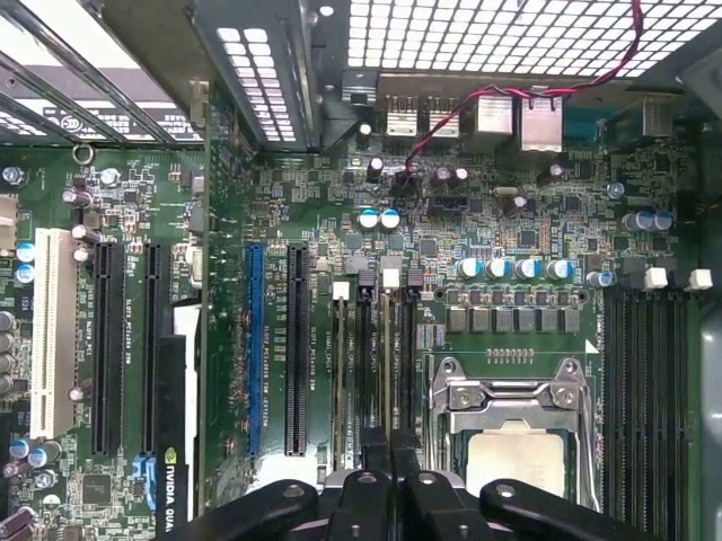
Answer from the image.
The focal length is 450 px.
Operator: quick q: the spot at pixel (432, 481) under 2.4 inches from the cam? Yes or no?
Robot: no
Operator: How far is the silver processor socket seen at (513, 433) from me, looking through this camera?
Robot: 8 inches
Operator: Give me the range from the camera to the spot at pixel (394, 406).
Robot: 8 inches
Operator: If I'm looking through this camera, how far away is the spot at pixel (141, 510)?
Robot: 8 inches
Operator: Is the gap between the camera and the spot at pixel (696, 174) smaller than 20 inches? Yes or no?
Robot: yes
